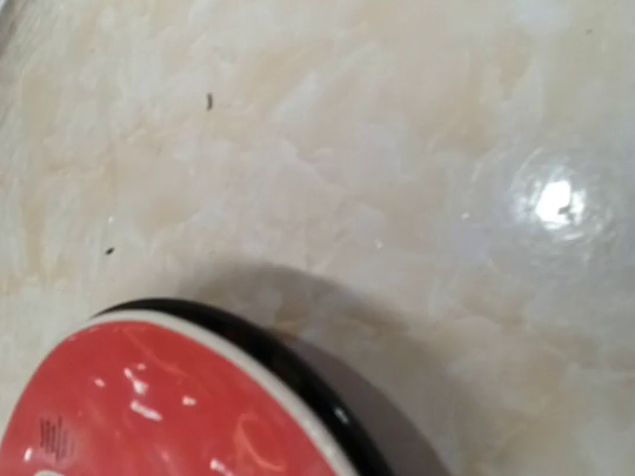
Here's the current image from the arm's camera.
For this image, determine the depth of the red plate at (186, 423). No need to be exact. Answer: Approximately 17 centimetres
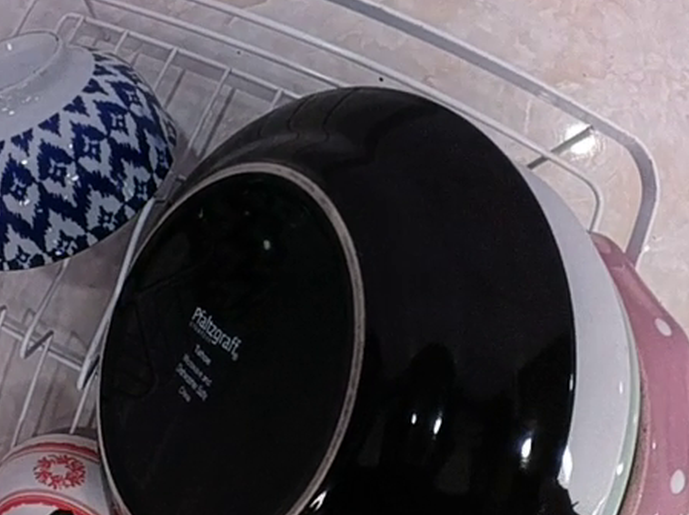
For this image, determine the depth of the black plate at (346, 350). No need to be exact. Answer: Approximately 13 centimetres
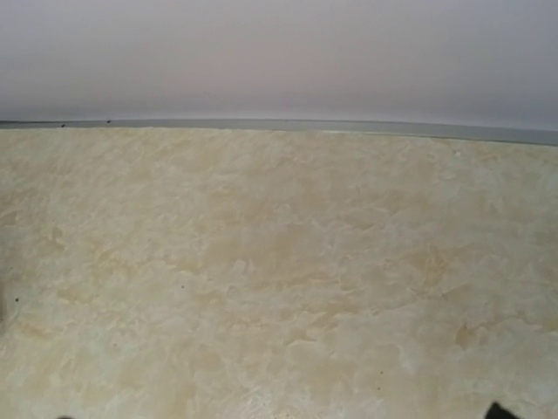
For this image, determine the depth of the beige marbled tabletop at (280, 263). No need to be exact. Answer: Approximately 43 centimetres
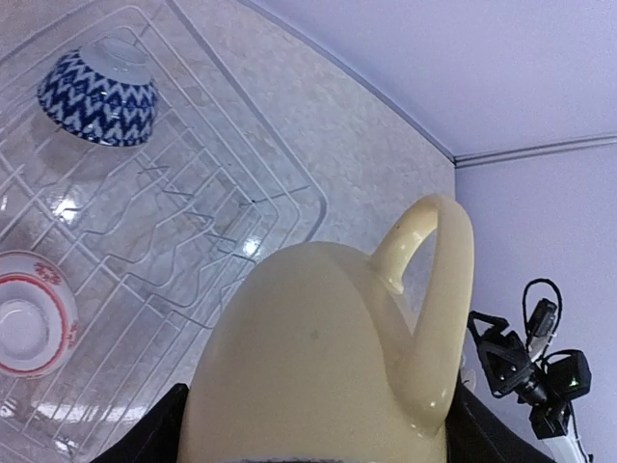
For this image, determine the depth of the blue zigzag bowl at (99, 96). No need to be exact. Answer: Approximately 20 centimetres
